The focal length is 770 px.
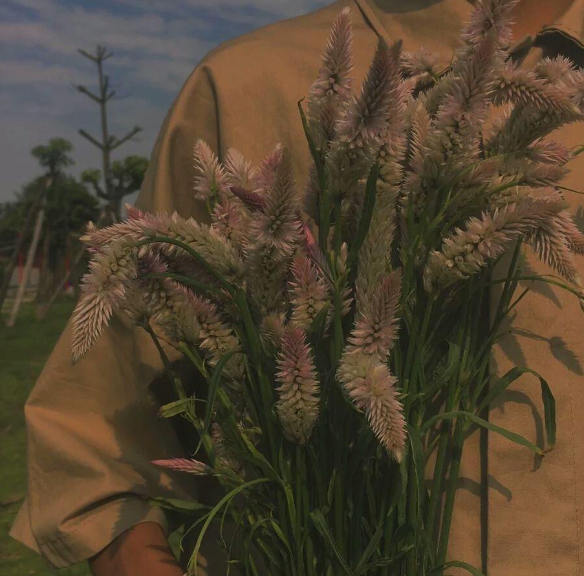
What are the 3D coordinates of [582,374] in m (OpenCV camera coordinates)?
(0.43, 0.13, 1.14)

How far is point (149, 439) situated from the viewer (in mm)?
1230

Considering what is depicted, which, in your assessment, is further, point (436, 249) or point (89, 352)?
point (89, 352)

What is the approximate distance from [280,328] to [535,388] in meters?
0.48

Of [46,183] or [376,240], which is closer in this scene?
[376,240]

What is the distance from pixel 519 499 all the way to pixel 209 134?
751mm

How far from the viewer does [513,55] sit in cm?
127

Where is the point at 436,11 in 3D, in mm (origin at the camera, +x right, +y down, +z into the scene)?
(247, -473, 1322)

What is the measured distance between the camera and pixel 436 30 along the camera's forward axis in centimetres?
132

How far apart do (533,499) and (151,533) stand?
0.57 meters

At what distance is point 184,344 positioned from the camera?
0.92 metres

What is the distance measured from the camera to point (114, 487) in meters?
1.18

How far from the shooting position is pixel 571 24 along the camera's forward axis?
1.28 metres

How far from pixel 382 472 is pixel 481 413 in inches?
11.1

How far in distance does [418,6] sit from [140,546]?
100 cm

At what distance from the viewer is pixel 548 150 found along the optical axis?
2.76 ft

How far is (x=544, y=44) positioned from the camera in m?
1.29

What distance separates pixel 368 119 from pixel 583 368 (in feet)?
2.02

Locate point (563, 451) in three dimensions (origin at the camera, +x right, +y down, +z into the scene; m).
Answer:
(0.40, 0.24, 1.13)

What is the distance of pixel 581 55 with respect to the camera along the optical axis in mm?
1282

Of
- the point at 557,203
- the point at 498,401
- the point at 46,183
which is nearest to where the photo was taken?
the point at 557,203

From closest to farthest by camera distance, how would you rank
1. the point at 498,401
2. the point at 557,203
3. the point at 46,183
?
1. the point at 557,203
2. the point at 498,401
3. the point at 46,183

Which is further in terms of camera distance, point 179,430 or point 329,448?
point 179,430
